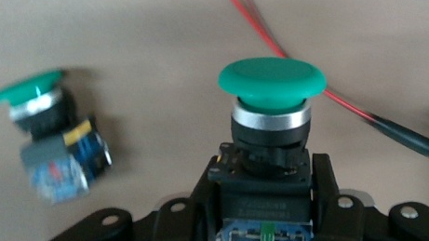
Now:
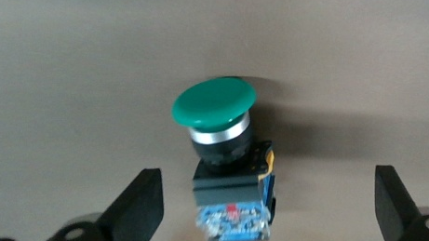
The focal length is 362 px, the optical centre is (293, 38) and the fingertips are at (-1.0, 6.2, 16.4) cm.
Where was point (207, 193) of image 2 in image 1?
[30, 155]
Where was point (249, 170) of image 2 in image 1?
[58, 135]
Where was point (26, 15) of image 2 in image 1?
out of view
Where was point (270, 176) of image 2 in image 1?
[93, 142]
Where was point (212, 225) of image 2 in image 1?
[43, 186]
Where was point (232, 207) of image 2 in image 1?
[52, 167]
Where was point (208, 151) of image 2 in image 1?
[23, 123]
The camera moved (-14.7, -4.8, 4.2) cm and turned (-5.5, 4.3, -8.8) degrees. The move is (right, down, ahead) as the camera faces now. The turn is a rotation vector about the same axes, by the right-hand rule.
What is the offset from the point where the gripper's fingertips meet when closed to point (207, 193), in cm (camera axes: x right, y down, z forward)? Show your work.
Match in image 1: (30, 155)
Lens distortion: small
Corrected for the turn = (30, 155) rotated by (5.5, -4.3, 8.8) degrees = (-21, 79)
Parallax in x = -21 - 207 = -228 px
Pixels from centre = -21 - 293 = -314 px
Depth = (focal length * move right - pixels from centre * move ahead) / parallax = (362 * (-14.7) - (-314) * 4.2) / (-228) = (-5321.4 - (-1318.8)) / (-228) = -4002.6 / (-228) = 17.6 cm
Right of the camera = (x - centre x) * depth / focal length = (207 - 293) * 17.6 / 362 = -4.2 cm
Down from the camera = (y - centre y) * depth / focal length = (193 - 38) * 17.6 / 362 = 7.5 cm
Offset = (right, down, depth) - fingertips = (-4.2, 7.5, 17.6) - (-1.0, 6.2, 16.4) = (-3.2, 1.3, 1.2) cm
Is that point where the fingertips would close? maybe
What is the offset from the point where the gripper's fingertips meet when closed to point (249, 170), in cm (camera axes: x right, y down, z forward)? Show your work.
Match in image 1: (58, 135)
Lens distortion: small
Corrected for the turn = (58, 135) rotated by (5.5, -4.3, 8.8) degrees = (12, 63)
Parallax in x = 12 - 249 = -237 px
Pixels from centre = 12 - 293 = -281 px
Depth = (focal length * move right - pixels from centre * move ahead) / parallax = (362 * (-14.7) - (-281) * 4.2) / (-237) = (-5321.4 - (-1180.2)) / (-237) = -4141.2 / (-237) = 17.5 cm
Right of the camera = (x - centre x) * depth / focal length = (249 - 293) * 17.5 / 362 = -2.1 cm
Down from the camera = (y - centre y) * depth / focal length = (170 - 38) * 17.5 / 362 = 6.4 cm
Offset = (right, down, depth) - fingertips = (-2.1, 6.4, 17.5) - (-1.0, 6.2, 16.4) = (-1.1, 0.2, 1.1) cm
Is that point where the fingertips would close? maybe
